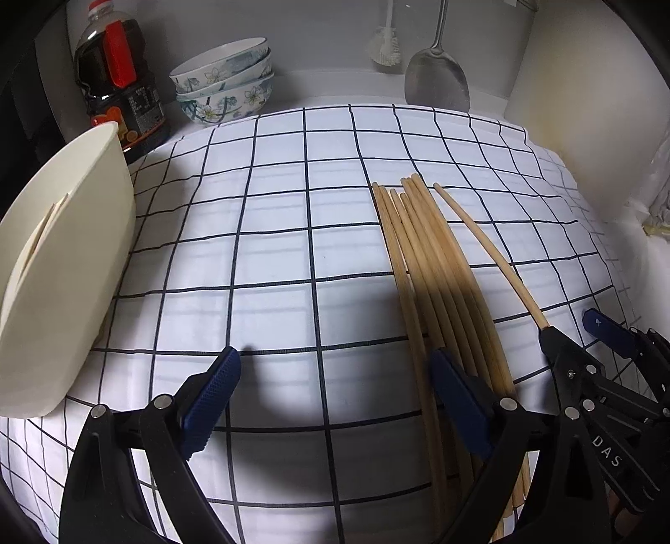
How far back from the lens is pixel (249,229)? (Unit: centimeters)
16.1 cm
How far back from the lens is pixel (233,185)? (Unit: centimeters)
18.5 cm
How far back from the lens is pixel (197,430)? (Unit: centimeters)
6.5 cm
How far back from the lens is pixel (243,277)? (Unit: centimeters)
14.2 cm
